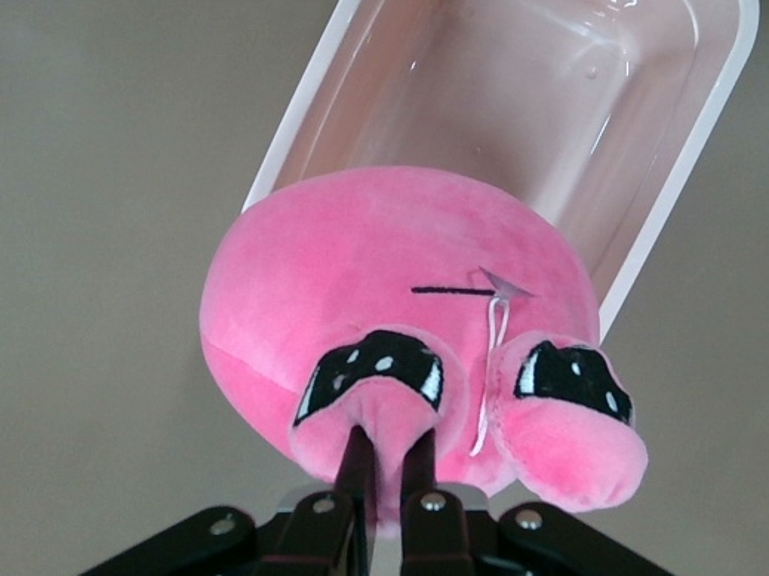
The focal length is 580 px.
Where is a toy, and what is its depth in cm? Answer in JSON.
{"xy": [399, 302], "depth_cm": 19.7}
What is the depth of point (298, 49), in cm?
48.1
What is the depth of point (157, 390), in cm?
50.2
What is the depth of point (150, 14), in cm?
47.9
